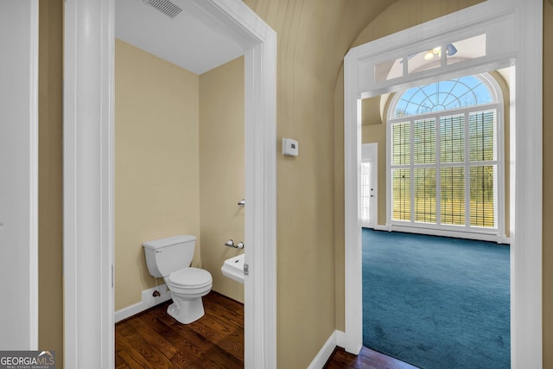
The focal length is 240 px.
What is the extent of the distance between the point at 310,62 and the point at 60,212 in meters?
1.47

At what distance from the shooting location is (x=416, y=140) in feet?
18.4

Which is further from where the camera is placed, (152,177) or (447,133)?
(447,133)

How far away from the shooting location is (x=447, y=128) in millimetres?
5242

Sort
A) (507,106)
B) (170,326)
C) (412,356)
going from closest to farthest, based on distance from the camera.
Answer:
1. (412,356)
2. (170,326)
3. (507,106)

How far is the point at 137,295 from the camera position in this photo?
7.57 ft

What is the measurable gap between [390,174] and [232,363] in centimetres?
553

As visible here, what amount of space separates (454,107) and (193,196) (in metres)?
5.61

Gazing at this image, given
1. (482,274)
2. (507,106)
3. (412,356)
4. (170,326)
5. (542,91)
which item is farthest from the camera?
(507,106)

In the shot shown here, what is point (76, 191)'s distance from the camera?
585 millimetres

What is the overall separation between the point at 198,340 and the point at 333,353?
1065 millimetres

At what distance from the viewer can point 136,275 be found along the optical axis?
231 cm

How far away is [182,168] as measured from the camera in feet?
8.79

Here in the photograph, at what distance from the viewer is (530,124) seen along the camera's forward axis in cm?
129

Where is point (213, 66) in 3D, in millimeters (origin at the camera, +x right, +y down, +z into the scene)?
(-686, -1287, 2643)

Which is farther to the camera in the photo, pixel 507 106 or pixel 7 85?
pixel 507 106

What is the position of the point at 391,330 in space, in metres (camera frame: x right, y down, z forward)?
(0.97, 1.23, 2.04)

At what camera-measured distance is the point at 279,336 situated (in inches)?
50.6

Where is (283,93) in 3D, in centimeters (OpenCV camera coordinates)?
(4, -50, 133)

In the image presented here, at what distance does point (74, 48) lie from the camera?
57 cm

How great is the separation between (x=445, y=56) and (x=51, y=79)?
1.96 m

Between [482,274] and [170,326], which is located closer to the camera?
[170,326]

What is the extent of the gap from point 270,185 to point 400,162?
558 centimetres
